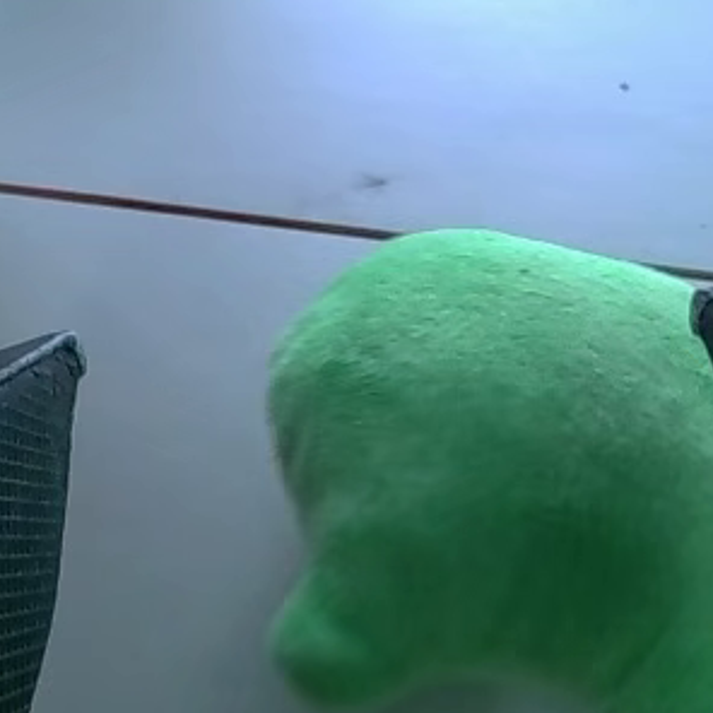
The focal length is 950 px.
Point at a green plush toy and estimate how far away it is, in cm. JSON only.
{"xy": [516, 475], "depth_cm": 11.9}
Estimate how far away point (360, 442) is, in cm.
12.7
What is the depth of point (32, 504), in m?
0.09
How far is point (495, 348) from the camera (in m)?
0.13
